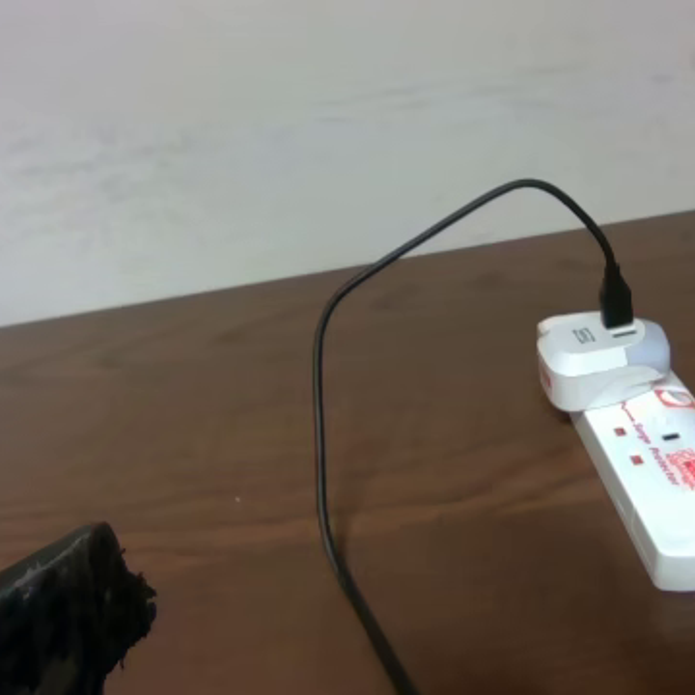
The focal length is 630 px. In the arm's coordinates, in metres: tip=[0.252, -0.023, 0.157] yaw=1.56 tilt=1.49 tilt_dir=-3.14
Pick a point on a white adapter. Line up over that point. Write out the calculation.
White adapter: at (599, 363)
Going straight down, the gripper lands: below the image
Error right in the image ≈ 0.076 m
Error up in the image ≈ 0.219 m
Image right, in the arm's axes = (cos(yaw), sin(yaw)) = (cos(1.56), sin(1.56)) = (0.011, 1.000)
Image up, in the arm's axes = (-sin(yaw), cos(yaw)) = (-1.000, 0.011)
Move = error right × image right + error up × image up = 0.076 × (0.011, 1.000) + 0.219 × (-1.000, 0.011) = (-0.218, 0.078) m
Target = tip + move = (0.252, -0.023) + (-0.218, 0.078) = (0.034, 0.055) m
Length of the move = √((-0.218)² + 0.078²) = 0.232 m
Lined up before moving (within 0.02 m)? 0.232 ≥ 0.02, so no
